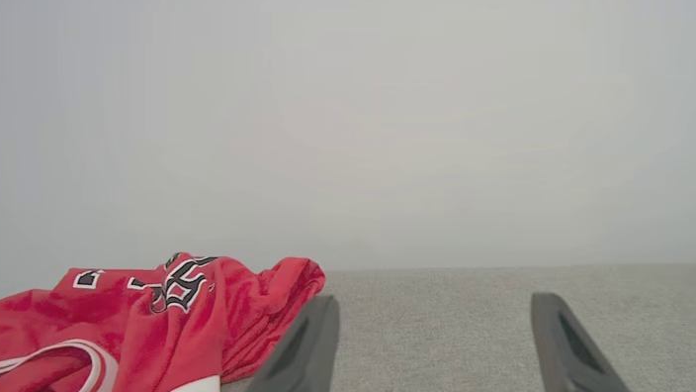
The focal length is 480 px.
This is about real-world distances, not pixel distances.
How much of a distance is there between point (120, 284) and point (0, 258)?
0.432 m

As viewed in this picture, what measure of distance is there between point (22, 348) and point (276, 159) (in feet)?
1.140

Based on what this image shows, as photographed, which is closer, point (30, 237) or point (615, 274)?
point (615, 274)

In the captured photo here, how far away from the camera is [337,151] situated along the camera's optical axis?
0.618 meters

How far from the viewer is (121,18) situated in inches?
22.79

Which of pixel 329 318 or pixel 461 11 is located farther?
pixel 461 11

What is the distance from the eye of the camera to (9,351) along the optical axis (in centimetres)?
32.4

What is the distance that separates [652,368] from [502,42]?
0.407 meters

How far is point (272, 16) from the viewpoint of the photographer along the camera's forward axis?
572mm

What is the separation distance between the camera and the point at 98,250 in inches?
26.31

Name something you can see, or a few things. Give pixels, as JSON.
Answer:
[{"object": "garment", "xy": [59, 391]}]

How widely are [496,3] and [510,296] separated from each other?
34.0cm

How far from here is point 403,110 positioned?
0.599m

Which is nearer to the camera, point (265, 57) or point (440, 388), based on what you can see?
point (440, 388)

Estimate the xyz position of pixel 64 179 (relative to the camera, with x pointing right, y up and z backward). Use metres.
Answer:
(-0.326, 0.015, -0.639)

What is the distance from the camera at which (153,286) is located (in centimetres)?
34.3

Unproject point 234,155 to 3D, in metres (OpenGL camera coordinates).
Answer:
(-0.130, 0.045, -0.622)

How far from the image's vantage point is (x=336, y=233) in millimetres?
653
